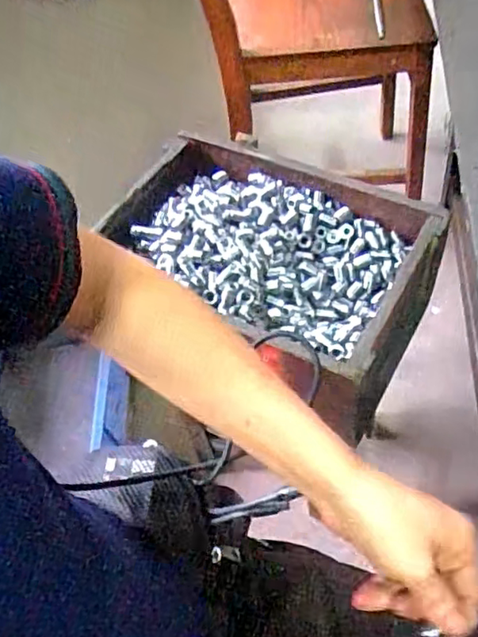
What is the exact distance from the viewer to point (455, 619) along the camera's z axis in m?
0.35

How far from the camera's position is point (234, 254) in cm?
63.5

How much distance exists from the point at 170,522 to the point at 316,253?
334 millimetres

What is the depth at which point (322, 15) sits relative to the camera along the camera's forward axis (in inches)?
46.05

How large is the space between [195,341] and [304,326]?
0.865 feet

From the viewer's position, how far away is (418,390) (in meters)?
1.07

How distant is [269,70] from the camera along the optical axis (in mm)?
1066

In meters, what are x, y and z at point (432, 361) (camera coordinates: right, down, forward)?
(0.365, 0.082, 1.084)

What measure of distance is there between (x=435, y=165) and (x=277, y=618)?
3.744ft

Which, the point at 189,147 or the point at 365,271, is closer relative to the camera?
the point at 365,271

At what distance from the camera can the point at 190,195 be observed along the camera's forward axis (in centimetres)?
71.0

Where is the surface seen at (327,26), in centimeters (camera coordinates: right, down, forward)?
(18.3, -58.6, 119.2)

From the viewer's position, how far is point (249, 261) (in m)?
0.64

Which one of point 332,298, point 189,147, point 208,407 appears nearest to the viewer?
point 208,407

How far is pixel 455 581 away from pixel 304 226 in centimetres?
40.9

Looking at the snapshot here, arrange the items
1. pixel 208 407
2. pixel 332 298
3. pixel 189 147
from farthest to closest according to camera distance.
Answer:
pixel 189 147, pixel 332 298, pixel 208 407

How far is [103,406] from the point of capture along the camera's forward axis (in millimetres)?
951

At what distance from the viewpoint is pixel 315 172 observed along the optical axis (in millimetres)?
693

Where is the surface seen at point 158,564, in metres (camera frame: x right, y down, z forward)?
(-0.058, 0.183, 0.442)

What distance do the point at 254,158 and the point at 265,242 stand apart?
0.13 m

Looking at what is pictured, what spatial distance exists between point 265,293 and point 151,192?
21.9 cm

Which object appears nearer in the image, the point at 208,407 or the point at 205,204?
the point at 208,407
